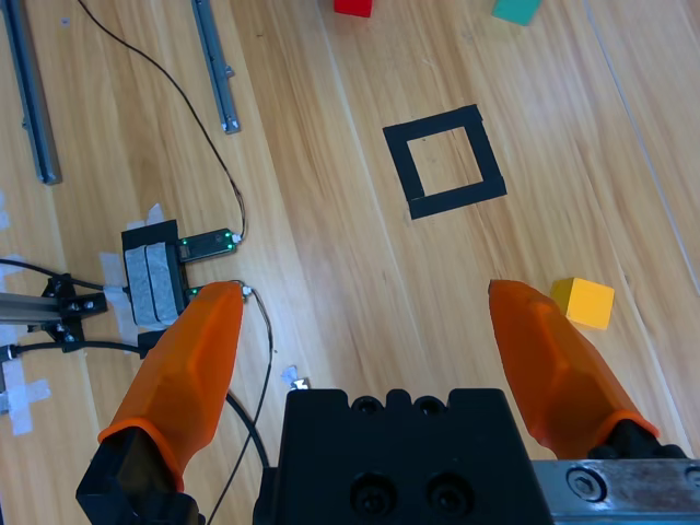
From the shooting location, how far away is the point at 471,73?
1.487 ft

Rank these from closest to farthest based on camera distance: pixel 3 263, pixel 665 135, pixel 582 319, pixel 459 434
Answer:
pixel 459 434 < pixel 582 319 < pixel 3 263 < pixel 665 135

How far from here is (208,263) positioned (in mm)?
423

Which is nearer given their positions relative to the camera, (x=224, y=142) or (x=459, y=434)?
(x=459, y=434)

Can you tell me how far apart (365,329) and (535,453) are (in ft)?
0.639

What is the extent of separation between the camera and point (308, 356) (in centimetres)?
41.3

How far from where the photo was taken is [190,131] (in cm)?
44.1

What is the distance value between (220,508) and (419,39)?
0.511 metres

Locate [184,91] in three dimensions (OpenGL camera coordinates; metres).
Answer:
(-0.174, 0.189, -0.446)

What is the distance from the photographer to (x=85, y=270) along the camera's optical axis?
0.420m

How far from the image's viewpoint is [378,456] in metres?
0.070

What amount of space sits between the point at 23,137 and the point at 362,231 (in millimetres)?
363

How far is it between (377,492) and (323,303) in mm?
354

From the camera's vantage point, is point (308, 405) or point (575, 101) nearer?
point (308, 405)

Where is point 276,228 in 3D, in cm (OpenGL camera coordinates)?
(-7.4, 4.3, -42.9)

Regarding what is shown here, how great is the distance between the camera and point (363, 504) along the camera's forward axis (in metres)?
0.066

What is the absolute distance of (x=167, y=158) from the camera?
1.432 ft

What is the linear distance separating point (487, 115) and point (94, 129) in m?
0.409

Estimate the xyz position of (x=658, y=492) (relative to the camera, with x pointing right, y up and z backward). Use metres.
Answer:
(0.053, -0.038, -0.072)

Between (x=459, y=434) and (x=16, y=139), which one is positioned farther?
(x=16, y=139)

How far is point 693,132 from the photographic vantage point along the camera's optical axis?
0.447 m

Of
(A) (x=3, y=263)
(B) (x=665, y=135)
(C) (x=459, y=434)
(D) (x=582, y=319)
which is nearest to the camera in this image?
(C) (x=459, y=434)

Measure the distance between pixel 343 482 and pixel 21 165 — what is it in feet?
1.694
